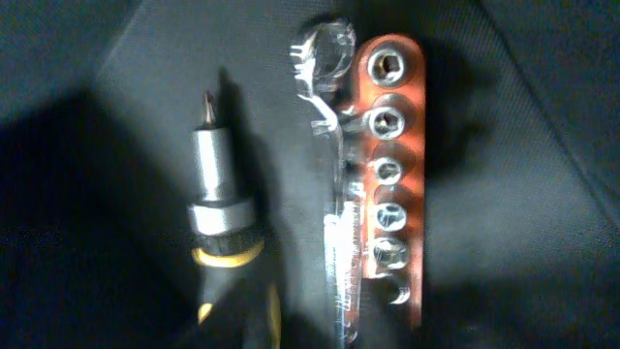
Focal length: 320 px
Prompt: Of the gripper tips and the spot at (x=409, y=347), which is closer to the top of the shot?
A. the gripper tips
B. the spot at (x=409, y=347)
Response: A

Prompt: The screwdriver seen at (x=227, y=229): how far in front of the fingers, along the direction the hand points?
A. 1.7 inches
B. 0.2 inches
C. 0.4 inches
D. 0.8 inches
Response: D

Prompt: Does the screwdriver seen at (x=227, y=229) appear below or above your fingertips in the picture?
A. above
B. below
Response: A

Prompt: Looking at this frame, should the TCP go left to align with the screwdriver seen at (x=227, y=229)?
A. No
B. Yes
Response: B

